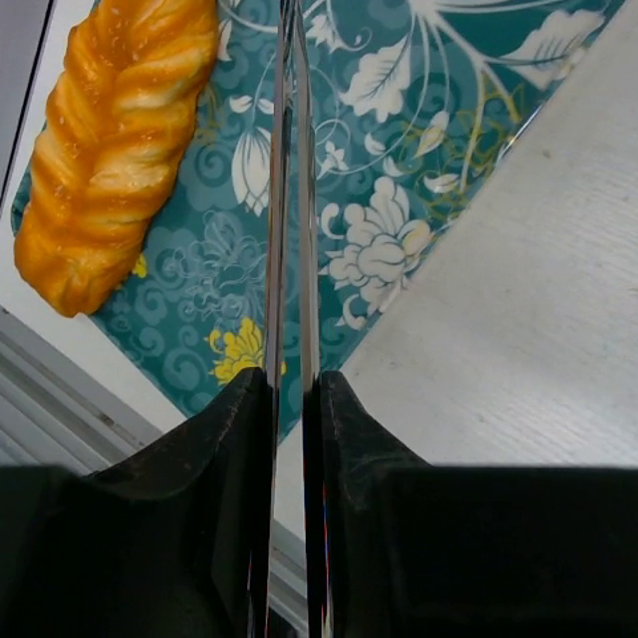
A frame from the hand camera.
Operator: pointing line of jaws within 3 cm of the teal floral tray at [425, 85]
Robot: No
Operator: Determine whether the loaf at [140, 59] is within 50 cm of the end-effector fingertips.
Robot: Yes
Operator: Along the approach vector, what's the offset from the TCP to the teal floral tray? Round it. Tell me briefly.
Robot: About 18 cm.
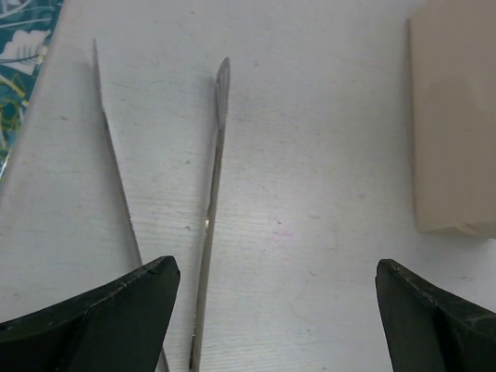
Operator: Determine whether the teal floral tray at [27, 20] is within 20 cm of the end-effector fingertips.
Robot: No
